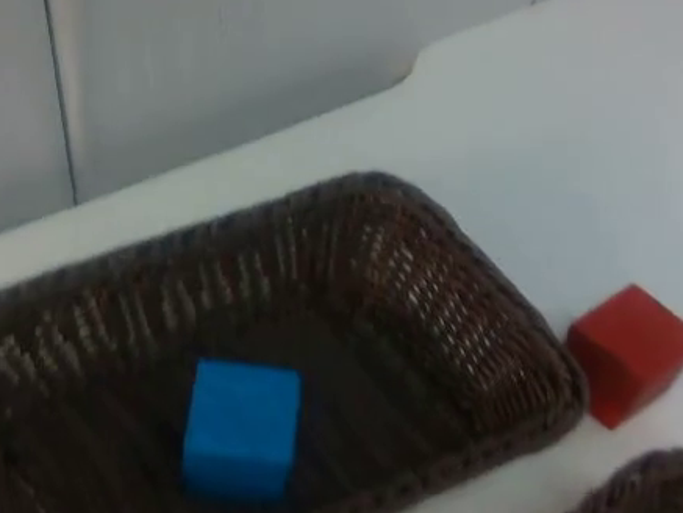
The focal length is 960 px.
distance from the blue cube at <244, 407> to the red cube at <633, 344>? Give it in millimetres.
212 mm.
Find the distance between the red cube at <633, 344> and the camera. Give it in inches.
19.6 in.
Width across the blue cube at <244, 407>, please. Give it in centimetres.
4.9 cm.
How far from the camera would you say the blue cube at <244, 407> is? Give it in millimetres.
438 mm.
